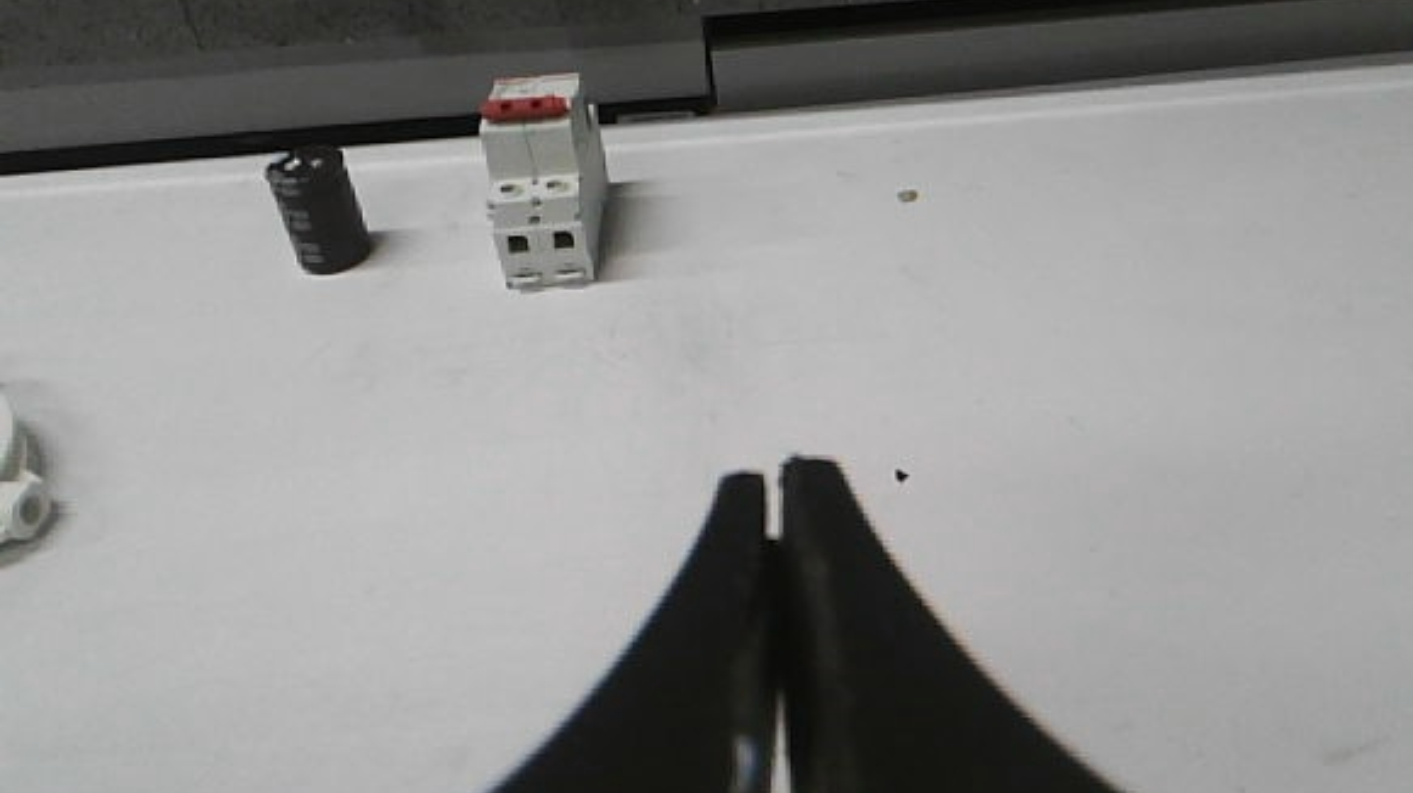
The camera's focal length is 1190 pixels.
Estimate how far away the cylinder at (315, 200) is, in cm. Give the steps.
True size ≈ 5.2 cm
Opposite edges: (298, 149), (339, 271)
Size in the image = √((339 − 298)² + (271 − 149)²) = 129 px
Distance = focal length × true size / size in the image = 1190 × 5.2 / 129 = 48.0 cm
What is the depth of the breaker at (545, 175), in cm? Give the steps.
True size ≈ 8.4 cm
Opposite edges: (535, 77), (557, 285)
Size in the image = √((557 − 535)² + (285 − 77)²) = 209 px
Distance = focal length × true size / size in the image = 1190 × 8.4 / 209 = 47.8 cm
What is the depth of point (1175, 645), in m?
0.320
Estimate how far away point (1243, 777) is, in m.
0.287
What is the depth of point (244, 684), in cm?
33.2
